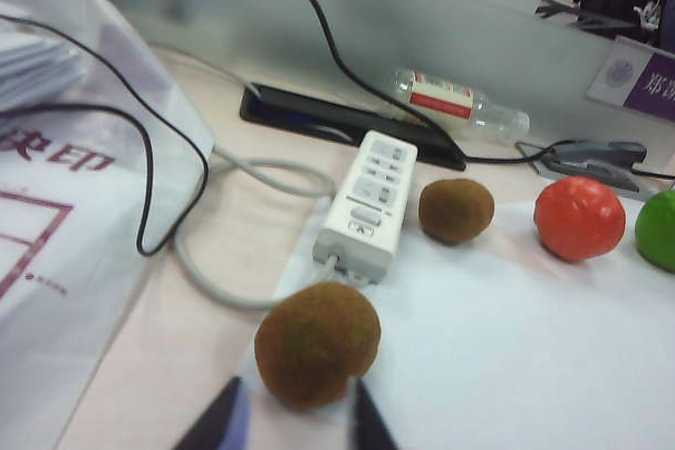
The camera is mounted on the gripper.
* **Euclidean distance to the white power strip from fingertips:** 262 mm.
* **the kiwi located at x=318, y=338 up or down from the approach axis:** Down.
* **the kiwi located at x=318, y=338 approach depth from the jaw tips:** 115 mm.
